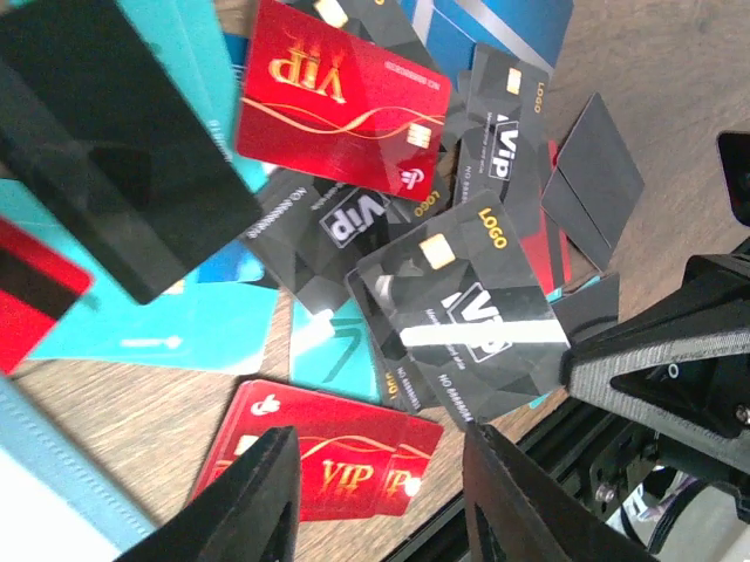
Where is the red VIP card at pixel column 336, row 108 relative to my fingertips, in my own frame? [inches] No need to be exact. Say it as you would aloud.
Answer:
left by one inch, up by two inches, forward by five inches
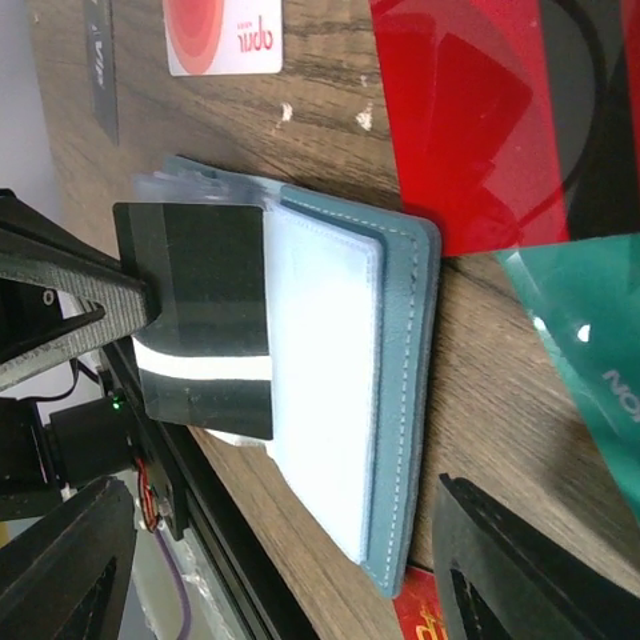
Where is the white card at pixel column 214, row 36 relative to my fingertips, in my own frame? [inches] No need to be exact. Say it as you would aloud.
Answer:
left by one inch, up by three inches, forward by five inches
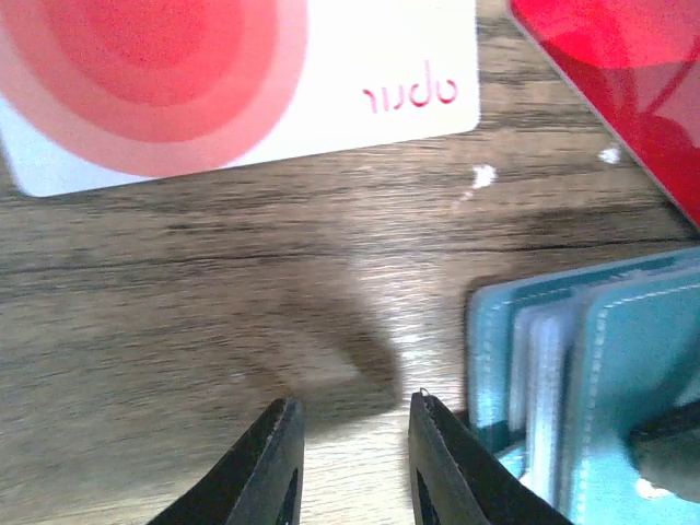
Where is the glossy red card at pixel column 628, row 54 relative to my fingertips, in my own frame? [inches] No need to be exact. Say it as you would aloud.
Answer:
right by two inches, up by three inches, forward by one inch
